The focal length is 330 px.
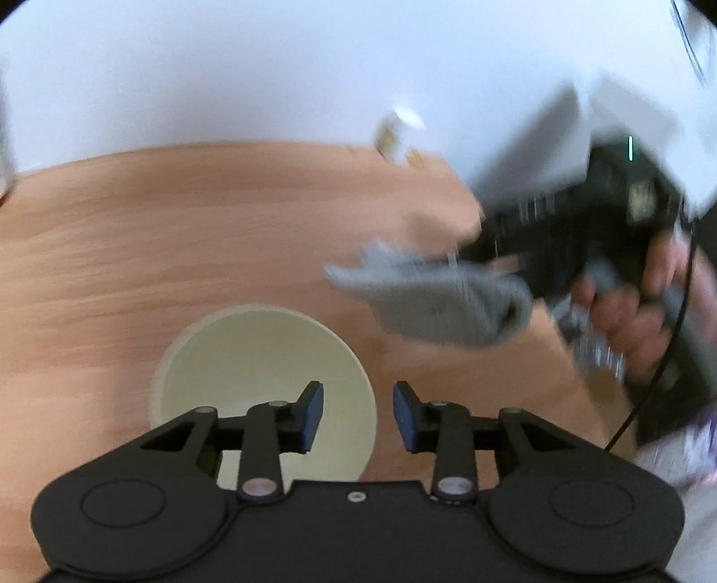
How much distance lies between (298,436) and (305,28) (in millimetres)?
385

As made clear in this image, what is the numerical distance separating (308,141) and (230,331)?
1.060 ft

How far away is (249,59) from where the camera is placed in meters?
0.284

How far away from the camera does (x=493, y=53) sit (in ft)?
1.112

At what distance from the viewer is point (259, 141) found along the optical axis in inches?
14.99

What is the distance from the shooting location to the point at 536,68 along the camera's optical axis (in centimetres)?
36.5

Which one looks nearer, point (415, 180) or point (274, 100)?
point (274, 100)

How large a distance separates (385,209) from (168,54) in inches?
12.24

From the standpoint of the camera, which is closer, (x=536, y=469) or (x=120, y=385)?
(x=536, y=469)

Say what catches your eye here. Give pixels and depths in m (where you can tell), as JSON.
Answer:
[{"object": "wooden table", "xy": [135, 269], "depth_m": 0.238}, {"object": "cream bowl", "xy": [251, 359]}, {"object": "small white-capped jar", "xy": [399, 130], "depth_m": 0.427}, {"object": "cloth", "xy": [439, 301]}]

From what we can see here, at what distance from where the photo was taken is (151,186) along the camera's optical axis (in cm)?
29.1

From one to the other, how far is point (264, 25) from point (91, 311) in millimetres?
324

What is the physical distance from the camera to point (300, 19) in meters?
0.260

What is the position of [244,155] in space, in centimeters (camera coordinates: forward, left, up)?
(35.8, 13.5, 17.8)

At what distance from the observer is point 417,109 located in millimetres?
403

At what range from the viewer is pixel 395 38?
30.6 centimetres

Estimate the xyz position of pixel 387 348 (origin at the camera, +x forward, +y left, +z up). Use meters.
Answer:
(0.272, -0.024, -0.035)

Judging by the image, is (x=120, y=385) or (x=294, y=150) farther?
(x=294, y=150)
